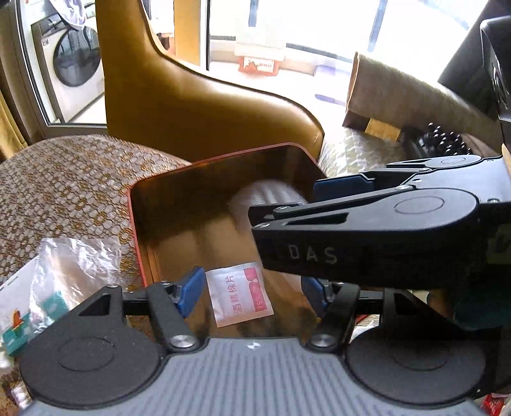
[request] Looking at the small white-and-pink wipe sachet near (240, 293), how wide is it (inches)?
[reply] 1.8in.
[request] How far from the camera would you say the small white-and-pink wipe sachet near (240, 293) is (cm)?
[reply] 18.4cm.
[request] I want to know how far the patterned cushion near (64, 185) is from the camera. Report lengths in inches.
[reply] 10.4in.
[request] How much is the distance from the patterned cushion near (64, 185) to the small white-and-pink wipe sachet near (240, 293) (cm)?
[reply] 29.3cm.
